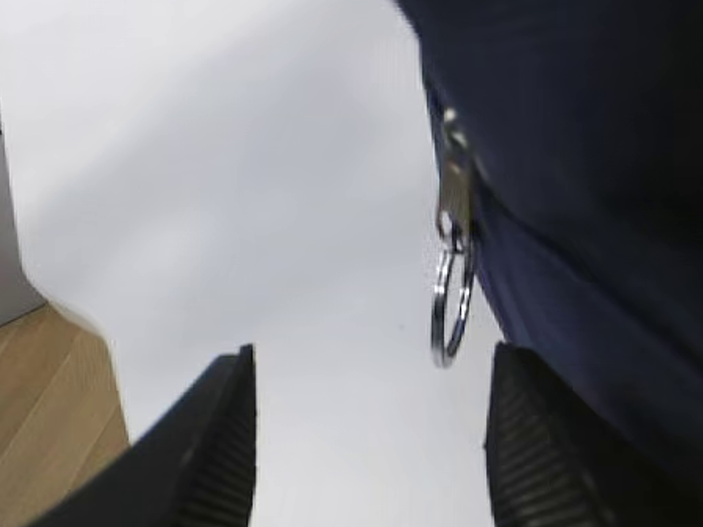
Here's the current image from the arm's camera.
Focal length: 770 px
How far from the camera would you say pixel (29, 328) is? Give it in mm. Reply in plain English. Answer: The distance between the lens and pixel (29, 328) is 1361 mm.
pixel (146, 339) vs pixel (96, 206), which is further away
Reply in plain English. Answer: Depth comparison of pixel (146, 339) and pixel (96, 206): the farther is pixel (96, 206).
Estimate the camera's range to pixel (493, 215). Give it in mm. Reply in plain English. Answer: The camera depth at pixel (493, 215) is 133 mm.
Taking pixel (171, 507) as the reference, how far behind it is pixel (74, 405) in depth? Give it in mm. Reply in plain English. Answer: The additional distance from the camera to pixel (74, 405), beyond pixel (171, 507), is 1163 mm.
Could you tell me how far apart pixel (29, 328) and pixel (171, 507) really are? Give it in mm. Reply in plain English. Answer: The distance separating pixel (29, 328) and pixel (171, 507) is roughly 1395 mm.
